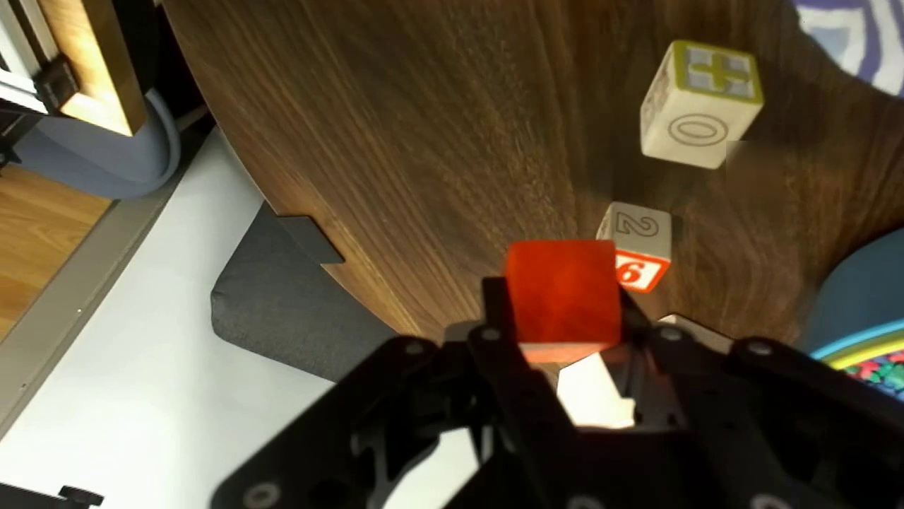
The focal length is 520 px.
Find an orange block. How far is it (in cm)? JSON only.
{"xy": [562, 294], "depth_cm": 15.0}
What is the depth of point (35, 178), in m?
1.588
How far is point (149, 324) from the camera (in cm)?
138.9
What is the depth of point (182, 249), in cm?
151.3
